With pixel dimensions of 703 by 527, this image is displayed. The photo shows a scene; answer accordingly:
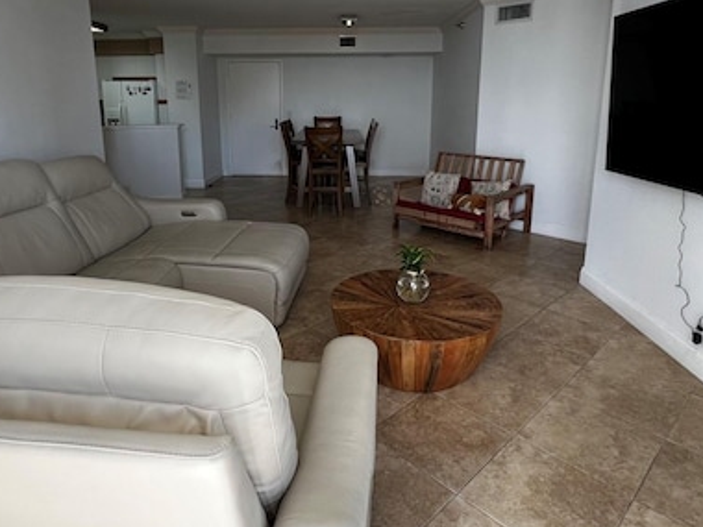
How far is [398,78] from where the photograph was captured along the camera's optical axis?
6.86 m

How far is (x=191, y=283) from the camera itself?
242cm

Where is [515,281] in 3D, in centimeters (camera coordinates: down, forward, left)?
(8, 333, -112)

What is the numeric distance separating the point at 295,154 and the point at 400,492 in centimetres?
450

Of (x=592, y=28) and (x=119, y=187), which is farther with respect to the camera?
(x=592, y=28)

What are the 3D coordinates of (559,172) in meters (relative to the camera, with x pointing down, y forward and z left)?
(-0.87, 4.24, -1.88)

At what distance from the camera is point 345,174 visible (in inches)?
213

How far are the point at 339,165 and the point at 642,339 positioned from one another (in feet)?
10.8

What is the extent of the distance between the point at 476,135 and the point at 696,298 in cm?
286

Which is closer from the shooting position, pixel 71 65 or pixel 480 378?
pixel 480 378

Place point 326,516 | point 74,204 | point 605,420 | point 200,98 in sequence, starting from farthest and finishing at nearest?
point 200,98, point 74,204, point 605,420, point 326,516

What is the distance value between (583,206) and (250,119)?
5.08 meters

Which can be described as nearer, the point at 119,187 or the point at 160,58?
the point at 119,187

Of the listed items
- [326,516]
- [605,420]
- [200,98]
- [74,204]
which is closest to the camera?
[326,516]

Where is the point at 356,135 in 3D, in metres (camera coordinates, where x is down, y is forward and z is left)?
(-1.89, 6.44, -0.05)

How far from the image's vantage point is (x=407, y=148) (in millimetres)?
7225

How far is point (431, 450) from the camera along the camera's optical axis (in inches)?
71.7

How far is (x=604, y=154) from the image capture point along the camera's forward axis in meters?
2.87

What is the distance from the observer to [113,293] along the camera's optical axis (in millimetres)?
793

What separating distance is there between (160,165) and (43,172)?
2.41 meters

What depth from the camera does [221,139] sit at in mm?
7123

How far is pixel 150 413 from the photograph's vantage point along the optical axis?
77 cm

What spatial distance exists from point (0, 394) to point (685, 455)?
2.12 metres
